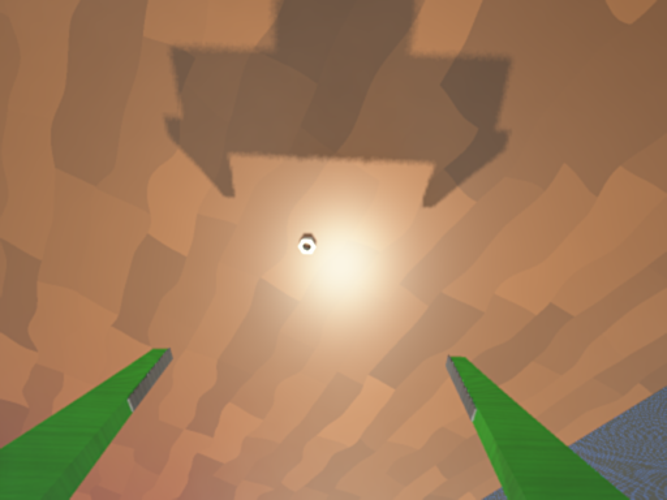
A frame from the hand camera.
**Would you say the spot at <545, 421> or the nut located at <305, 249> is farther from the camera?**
The spot at <545, 421>.

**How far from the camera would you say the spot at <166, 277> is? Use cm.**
Roughly 19.8 cm.

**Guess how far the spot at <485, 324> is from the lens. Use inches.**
Roughly 7.8 in.

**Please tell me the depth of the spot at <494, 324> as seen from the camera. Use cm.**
Roughly 19.8 cm.

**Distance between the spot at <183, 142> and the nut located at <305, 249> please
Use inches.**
Roughly 3.8 in.

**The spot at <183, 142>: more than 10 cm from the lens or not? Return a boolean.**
True

